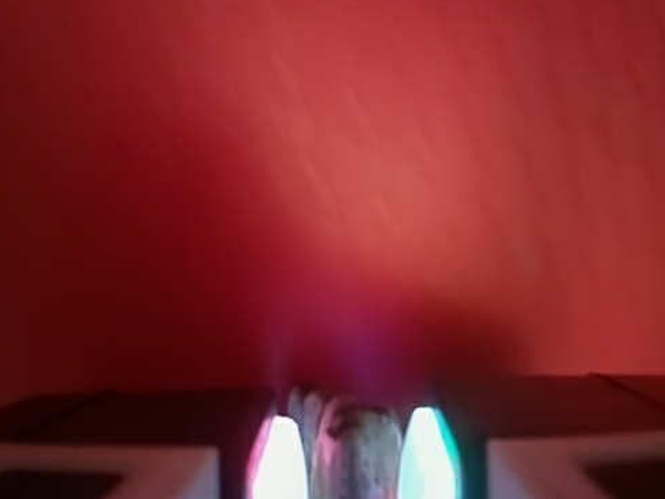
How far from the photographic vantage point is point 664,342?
80 mm

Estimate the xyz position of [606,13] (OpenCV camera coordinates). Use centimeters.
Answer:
(4.3, -3.7, 6.8)

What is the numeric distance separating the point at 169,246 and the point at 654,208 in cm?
8.0

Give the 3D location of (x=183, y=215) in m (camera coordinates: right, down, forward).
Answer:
(-0.020, -0.005, 0.062)

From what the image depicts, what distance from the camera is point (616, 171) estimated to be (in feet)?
0.237

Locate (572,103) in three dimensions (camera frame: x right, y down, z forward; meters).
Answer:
(0.037, -0.023, 0.069)

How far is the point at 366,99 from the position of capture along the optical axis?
0.063m

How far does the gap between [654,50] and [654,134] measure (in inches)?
0.54

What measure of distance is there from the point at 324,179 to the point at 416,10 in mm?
27

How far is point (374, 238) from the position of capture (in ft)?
0.219

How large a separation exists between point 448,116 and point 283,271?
0.033 metres

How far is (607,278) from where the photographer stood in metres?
0.075

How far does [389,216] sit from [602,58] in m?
0.043

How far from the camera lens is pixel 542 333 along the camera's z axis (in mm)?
75

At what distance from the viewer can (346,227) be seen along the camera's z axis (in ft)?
0.216

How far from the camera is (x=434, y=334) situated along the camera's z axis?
0.071 meters

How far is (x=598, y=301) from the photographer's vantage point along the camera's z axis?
0.075m
